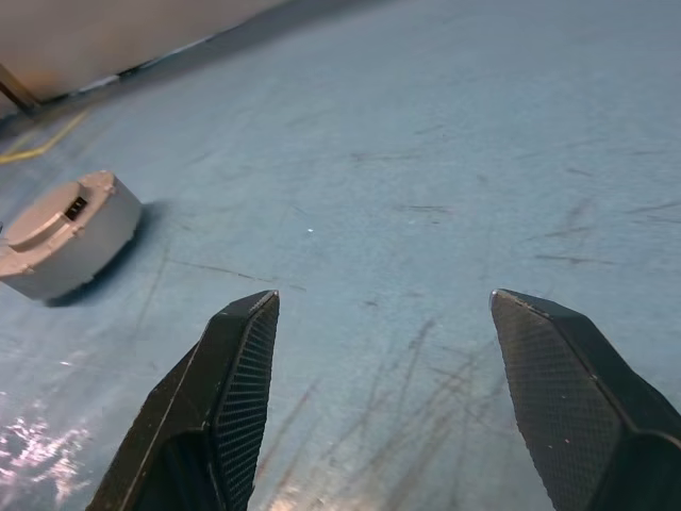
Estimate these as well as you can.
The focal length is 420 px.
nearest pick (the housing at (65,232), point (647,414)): point (647,414)
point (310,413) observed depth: 145 millimetres
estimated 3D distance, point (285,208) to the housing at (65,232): 126 millimetres
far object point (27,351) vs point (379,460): point (27,351)
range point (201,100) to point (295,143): 171 millimetres
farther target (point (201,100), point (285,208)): point (201,100)
